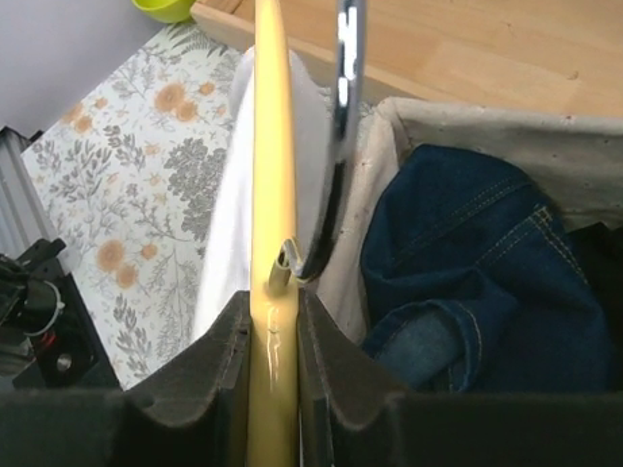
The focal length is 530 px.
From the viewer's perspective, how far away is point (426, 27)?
0.58 m

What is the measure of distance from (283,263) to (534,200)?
0.28 meters

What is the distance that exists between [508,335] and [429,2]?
41.0cm

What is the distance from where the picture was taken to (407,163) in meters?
0.36

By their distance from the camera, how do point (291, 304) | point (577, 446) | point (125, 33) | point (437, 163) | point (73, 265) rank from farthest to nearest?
point (125, 33), point (73, 265), point (437, 163), point (291, 304), point (577, 446)

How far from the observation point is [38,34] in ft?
2.30

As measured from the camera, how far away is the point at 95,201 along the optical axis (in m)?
0.66

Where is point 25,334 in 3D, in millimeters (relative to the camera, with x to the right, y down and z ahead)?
(-341, 120, 609)

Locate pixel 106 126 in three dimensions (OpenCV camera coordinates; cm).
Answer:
(-28.1, -14.7, 70.8)

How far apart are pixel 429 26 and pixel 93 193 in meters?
0.45

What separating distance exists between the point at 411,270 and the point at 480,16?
343 mm

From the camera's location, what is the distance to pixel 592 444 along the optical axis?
0.03 meters

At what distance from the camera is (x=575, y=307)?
1.085 ft

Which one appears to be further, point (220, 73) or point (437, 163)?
point (220, 73)

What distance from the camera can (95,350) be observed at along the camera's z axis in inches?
22.97

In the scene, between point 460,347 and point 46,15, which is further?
point 46,15

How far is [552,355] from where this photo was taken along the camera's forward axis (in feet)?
1.08

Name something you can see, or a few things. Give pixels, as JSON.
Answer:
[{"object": "metal hook", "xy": [338, 80]}]
